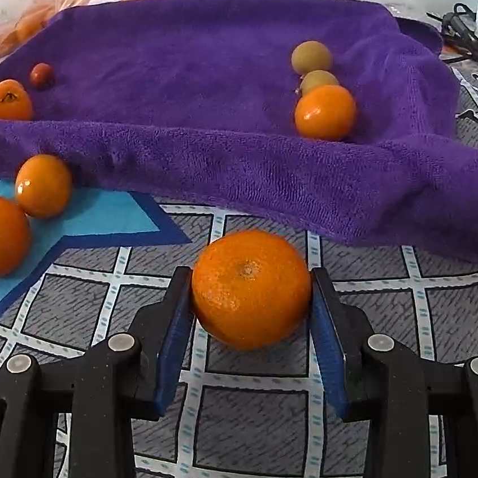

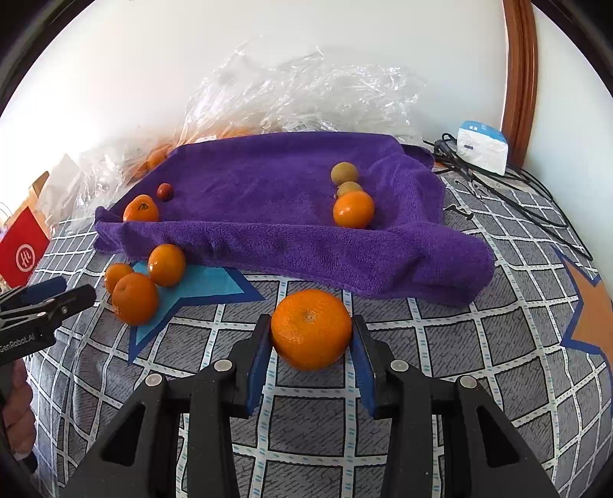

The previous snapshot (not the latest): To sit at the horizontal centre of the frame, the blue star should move right.
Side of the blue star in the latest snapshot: left.
